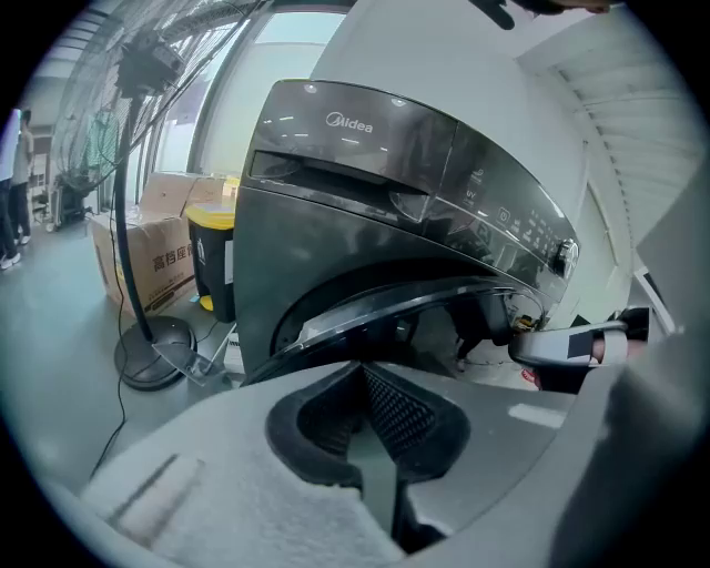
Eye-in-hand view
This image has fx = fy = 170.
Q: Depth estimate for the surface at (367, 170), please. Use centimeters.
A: Seen from the camera, the surface at (367, 170) lies at a depth of 14.0 centimeters.
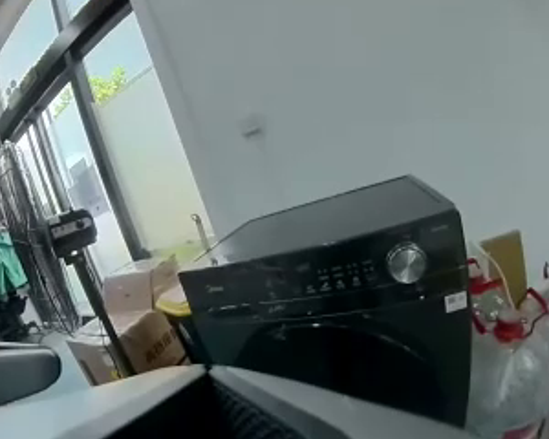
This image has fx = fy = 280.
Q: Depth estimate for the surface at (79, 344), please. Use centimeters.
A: Seen from the camera, the surface at (79, 344) lies at a depth of 118.8 centimeters.
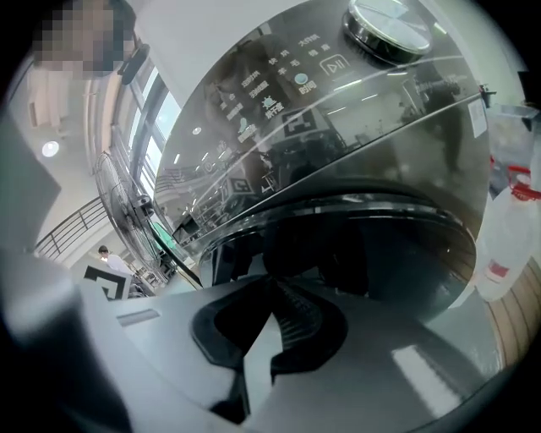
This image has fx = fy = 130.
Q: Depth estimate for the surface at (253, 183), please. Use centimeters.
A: Seen from the camera, the surface at (253, 183) lies at a depth of 11.1 centimeters.
